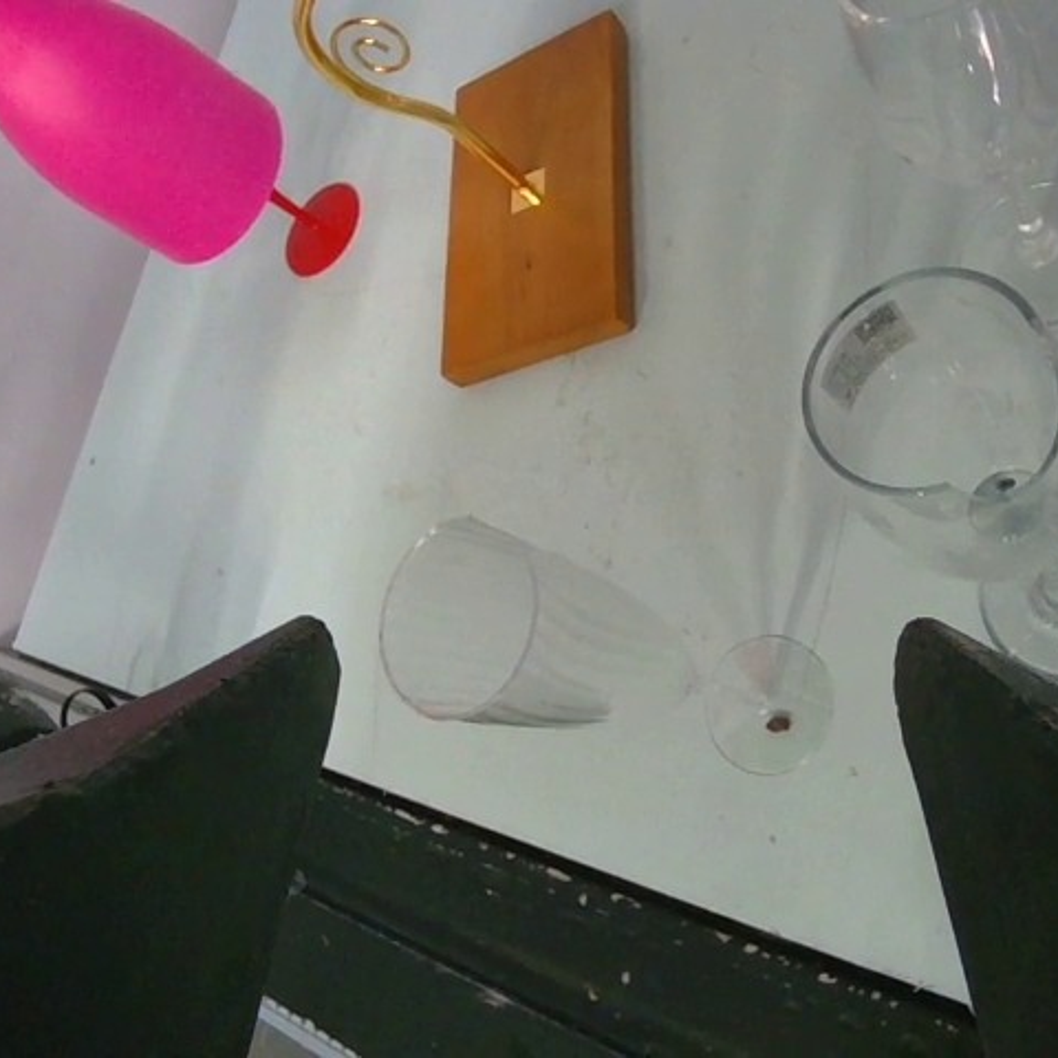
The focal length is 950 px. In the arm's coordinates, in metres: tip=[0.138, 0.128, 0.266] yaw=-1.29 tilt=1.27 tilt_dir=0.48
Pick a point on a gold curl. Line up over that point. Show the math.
Gold curl: pixel (325, 60)
Spot straight below the gripper: (989, 762)
Error right in the image ≈ -0.233 m
Error up in the image ≈ 0.334 m
Image right, in the arm's axes = (cos(yaw), sin(yaw)) = (cos(-1.29), sin(-1.29)) = (0.277, -0.961)
Image up, in the arm's axes = (-sin(yaw), cos(yaw)) = (0.961, 0.277)
Move = error right × image right + error up × image up = -0.233 × (0.277, -0.961) + 0.334 × (0.961, 0.277) = (0.256, 0.316) m
Goal = tip + move = (0.138, 0.128) + (0.256, 0.316) = (0.394, 0.444) m
Length of the move = √(0.256² + 0.316²) = 0.407 m
Lined up before moving (within 0.02 m)? 0.407 ≥ 0.02, so no
